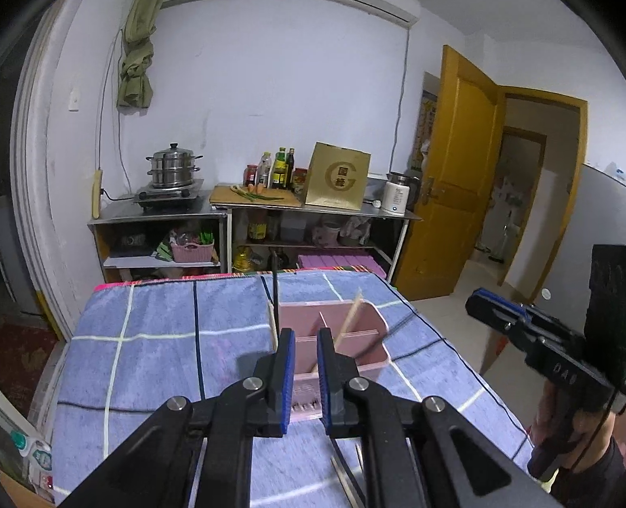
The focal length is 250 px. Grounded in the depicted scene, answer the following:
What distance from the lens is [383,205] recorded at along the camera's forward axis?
1409mm

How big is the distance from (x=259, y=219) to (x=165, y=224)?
1.875 ft

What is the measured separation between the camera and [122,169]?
3.683 feet

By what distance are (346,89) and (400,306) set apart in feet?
4.79

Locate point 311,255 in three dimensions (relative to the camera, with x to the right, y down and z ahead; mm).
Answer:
(-8, 7, 1629)

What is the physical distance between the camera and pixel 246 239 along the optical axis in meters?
1.52

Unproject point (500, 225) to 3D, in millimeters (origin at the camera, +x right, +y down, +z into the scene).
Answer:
(3005, -523, 3149)

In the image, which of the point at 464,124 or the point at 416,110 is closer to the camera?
the point at 464,124

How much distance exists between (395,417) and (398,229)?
1.56 m

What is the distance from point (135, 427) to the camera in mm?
211

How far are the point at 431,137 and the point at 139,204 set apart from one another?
5.556ft

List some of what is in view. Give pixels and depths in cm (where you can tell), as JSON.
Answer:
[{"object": "bench", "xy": [150, 352], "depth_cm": 33.6}, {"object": "pink utensil holder", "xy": [331, 324]}, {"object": "black chopstick", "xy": [275, 288]}]

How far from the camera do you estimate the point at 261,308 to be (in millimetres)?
502

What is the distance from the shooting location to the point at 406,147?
1.68 metres

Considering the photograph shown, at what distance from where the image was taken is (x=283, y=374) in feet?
0.26

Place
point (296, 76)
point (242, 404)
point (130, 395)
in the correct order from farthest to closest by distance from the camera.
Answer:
1. point (296, 76)
2. point (130, 395)
3. point (242, 404)

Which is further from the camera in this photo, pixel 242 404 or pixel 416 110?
pixel 416 110

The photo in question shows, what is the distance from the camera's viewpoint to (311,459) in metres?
0.24
